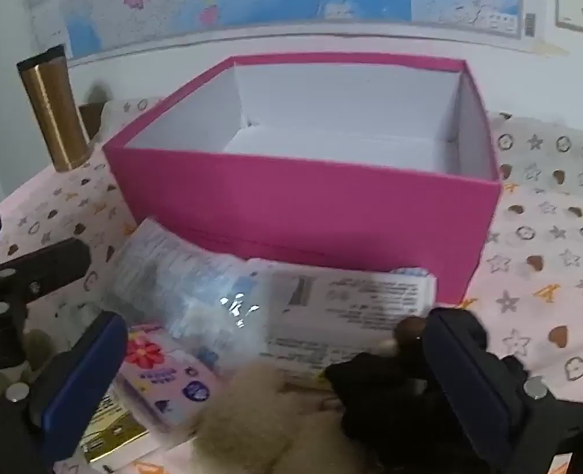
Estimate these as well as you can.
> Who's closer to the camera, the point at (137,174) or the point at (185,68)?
The point at (137,174)
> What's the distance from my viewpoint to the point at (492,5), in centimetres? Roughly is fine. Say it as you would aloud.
Twenty-eight centimetres
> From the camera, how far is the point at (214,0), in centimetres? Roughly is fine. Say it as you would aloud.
Forty centimetres
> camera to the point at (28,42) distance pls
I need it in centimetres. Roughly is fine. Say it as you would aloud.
Fifty-seven centimetres
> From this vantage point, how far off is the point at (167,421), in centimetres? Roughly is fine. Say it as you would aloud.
Fourteen centimetres
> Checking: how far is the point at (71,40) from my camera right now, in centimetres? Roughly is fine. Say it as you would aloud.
Fifty-two centimetres
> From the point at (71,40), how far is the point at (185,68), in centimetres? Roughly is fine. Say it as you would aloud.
Thirty centimetres
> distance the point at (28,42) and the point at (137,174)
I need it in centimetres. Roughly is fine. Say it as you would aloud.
Seventy-one centimetres
